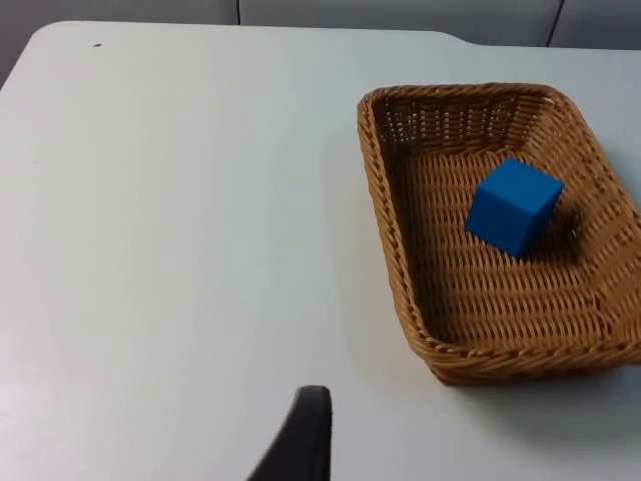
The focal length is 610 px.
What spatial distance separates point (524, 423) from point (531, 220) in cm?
15.2

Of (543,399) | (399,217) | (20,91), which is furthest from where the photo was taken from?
(20,91)

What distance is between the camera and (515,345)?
46.0cm

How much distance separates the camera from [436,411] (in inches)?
17.02

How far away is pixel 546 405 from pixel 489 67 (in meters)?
0.430

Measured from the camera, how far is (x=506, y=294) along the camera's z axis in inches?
19.32

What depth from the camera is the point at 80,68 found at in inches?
27.16

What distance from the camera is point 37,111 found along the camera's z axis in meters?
0.636

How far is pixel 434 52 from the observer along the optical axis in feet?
2.418

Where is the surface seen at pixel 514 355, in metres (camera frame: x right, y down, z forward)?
(0.121, 0.066, 0.392)

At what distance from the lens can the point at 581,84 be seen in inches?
27.68

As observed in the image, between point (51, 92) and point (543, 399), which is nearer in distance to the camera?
point (543, 399)

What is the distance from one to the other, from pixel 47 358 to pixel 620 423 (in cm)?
40.9

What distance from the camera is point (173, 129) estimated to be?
0.625m

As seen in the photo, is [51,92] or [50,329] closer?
[50,329]

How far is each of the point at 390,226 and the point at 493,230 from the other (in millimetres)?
102

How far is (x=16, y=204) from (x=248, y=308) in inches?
9.38

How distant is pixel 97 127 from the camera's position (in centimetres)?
62.3

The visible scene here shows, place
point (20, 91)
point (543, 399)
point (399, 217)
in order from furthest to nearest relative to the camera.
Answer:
1. point (20, 91)
2. point (399, 217)
3. point (543, 399)

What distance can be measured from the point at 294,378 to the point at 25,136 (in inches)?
14.90

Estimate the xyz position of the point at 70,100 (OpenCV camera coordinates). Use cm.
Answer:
(-26.6, -15.8, 65.0)

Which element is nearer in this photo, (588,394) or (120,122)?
(588,394)

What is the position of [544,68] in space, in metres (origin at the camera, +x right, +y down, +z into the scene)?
(0.256, -0.213, 0.722)
